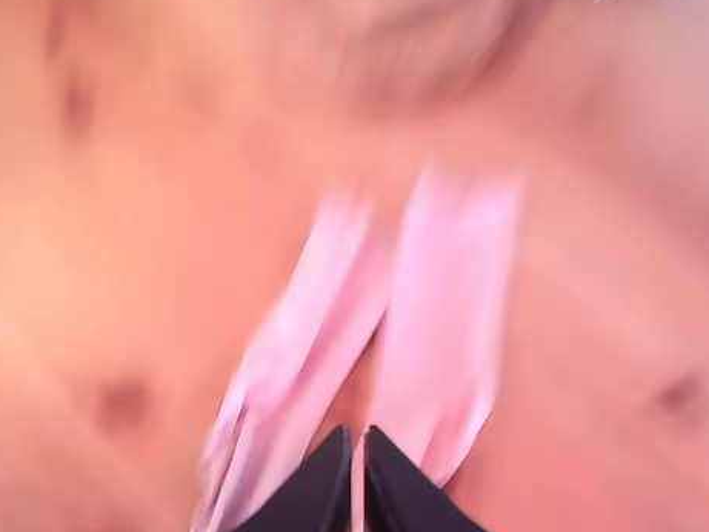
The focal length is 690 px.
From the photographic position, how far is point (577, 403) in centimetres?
39.8

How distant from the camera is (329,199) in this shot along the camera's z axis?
0.463m

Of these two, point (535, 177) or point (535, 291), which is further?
point (535, 177)

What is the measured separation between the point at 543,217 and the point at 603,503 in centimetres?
18.0

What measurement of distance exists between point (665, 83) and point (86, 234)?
0.409 m

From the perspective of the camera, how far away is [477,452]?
0.385m

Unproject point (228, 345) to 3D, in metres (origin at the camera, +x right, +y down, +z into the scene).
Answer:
(-0.076, 0.048, 0.417)

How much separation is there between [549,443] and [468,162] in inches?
7.63

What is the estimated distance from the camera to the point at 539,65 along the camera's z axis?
511mm

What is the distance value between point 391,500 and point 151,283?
366 millimetres

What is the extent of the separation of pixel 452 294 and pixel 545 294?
5.9 centimetres

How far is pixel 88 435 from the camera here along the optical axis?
15.48 inches

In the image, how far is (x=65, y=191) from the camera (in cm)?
47.0

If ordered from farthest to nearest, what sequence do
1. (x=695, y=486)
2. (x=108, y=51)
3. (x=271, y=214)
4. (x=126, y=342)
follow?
(x=108, y=51) → (x=271, y=214) → (x=126, y=342) → (x=695, y=486)

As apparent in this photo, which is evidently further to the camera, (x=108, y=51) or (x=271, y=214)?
(x=108, y=51)

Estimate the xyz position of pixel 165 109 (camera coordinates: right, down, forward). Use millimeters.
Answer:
(-134, -110, 499)

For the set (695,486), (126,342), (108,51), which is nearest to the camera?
(695,486)

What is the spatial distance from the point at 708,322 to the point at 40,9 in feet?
1.710

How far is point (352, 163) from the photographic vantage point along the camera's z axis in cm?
47.6

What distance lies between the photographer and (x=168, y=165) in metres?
0.478

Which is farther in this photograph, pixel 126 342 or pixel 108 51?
pixel 108 51

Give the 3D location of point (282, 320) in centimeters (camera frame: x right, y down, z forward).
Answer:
(-4.1, 3.1, 39.5)

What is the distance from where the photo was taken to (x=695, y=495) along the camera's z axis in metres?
0.374
